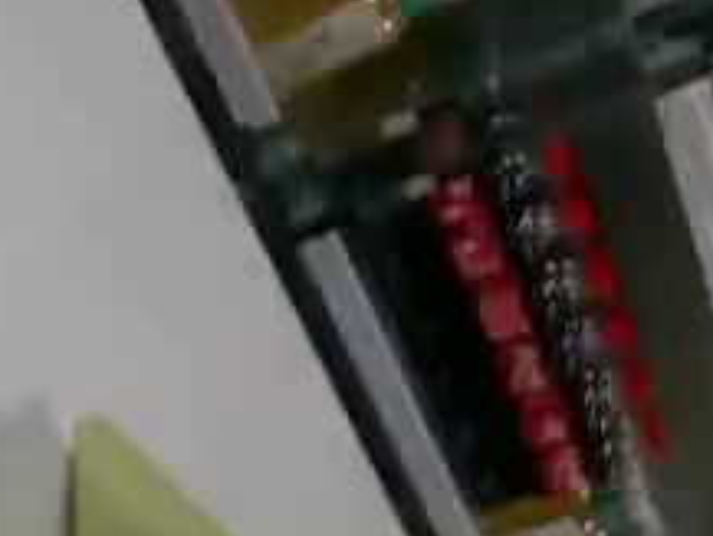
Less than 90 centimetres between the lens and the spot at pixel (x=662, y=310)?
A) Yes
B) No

B) No

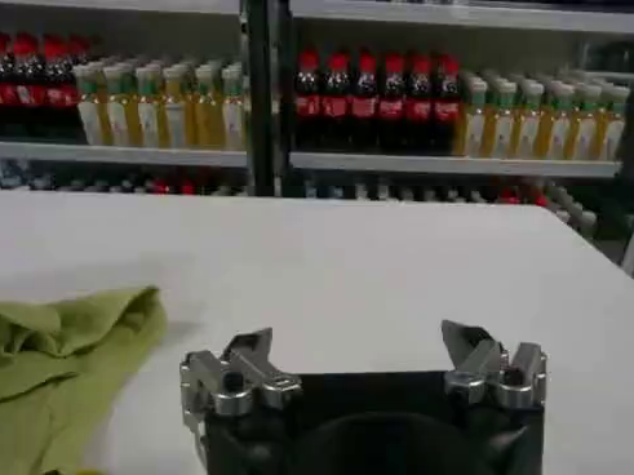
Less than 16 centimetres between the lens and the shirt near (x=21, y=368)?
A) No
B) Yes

A) No

